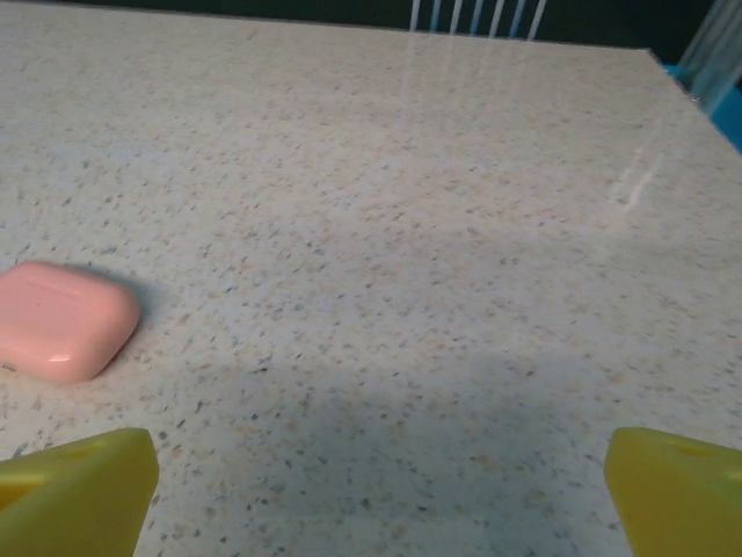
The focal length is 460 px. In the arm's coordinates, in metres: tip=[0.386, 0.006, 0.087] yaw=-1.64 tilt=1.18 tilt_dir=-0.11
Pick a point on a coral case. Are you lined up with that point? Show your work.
Coral case: pixel (62, 319)
Where the gripper would land if lowered straight down: (358, 536)
Gap right in the picture ≈ -0.114 m
Gap up in the picture ≈ 0.064 m
Picture right, in the arm's axes = (cos(yaw), sin(yaw)) = (cos(-1.64), sin(-1.64)) = (-0.069, -0.998)
Picture up, in the arm's axes = (-sin(yaw), cos(yaw)) = (0.998, -0.069)
Move = gap right × picture right + gap up × picture up = -0.114 × (-0.069, -0.998) + 0.064 × (0.998, -0.069) = (0.072, 0.109) m
New position = tip + move = (0.386, 0.006) + (0.072, 0.109) = (0.458, 0.115) m
Distance to move = √(0.072² + 0.109²) = 0.131 m
Lined up (within 0.02 m)? 0.131 ≥ 0.02, so no
